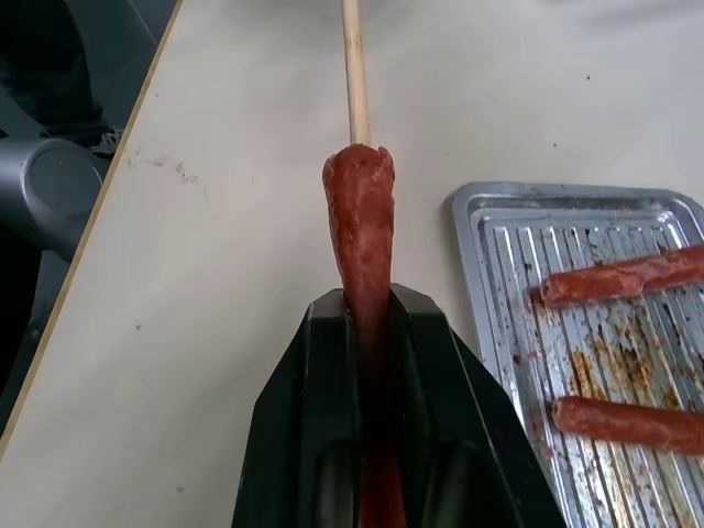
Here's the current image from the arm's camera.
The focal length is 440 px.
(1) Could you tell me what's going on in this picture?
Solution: A black gripper holds a sausage with a wooden stick at its end over a pale table, next to a ridged metal tray with two more sausages on it.
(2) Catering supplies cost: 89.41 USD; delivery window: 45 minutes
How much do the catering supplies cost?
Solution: The catering supplies cost 89.41 USD.
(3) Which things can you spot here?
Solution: Sausages, a wooden stick, a metal tray, a table, a gripper, part of a person's leg and shoe
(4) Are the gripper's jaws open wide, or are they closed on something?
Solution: The gripper is closed on something.
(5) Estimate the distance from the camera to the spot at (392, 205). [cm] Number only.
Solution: 9.4
